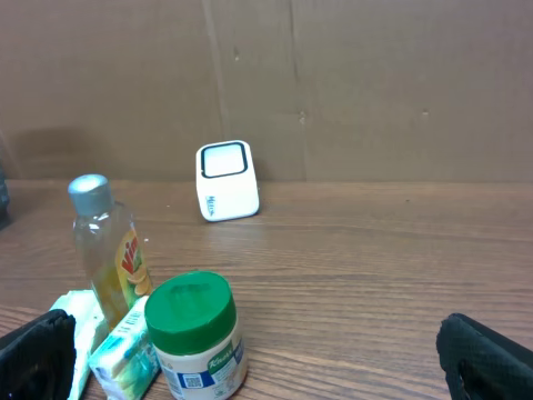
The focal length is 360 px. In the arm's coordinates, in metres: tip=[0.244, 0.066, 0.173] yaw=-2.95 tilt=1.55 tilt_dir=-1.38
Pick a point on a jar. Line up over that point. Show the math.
Jar: at (190, 307)
Spot straight below the gripper: below the image
Offset right in the image ≈ -0.070 m
Offset up in the image ≈ 0.132 m
Image right, in the arm's axes = (cos(yaw), sin(yaw)) = (cos(-2.95), sin(-2.95)) = (-0.982, -0.190)
Image up, in the arm's axes = (-sin(yaw), cos(yaw)) = (0.190, -0.982)
Move = offset right · image right + offset up · image up = -0.070 · (-0.982, -0.190) + 0.132 · (0.190, -0.982) = (0.094, -0.116) m
New position = tip + move = (0.244, 0.066) + (0.094, -0.116) = (0.338, -0.050) m
Distance to move = √(0.094² + (-0.116)²) = 0.149 m
Lined up already (within 0.02 m)? 0.149 ≥ 0.02, so no
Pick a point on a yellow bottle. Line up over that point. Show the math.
Yellow bottle: at (109, 249)
Spot straight below the gripper: below the image
Offset right in the image ≈ -0.147 m
Offset up in the image ≈ 0.186 m
Image right, in the arm's axes = (cos(yaw), sin(yaw)) = (cos(-2.95), sin(-2.95)) = (-0.982, -0.190)
Image up, in the arm's axes = (-sin(yaw), cos(yaw)) = (0.190, -0.982)
Move = offset right · image right + offset up · image up = -0.147 · (-0.982, -0.190) + 0.186 · (0.190, -0.982) = (0.180, -0.155) m
New position = tip + move = (0.244, 0.066) + (0.180, -0.155) = (0.424, -0.089) m
Distance to move = √(0.180² + (-0.155)²) = 0.238 m
Lined up already (within 0.02 m)? 0.238 ≥ 0.02, so no
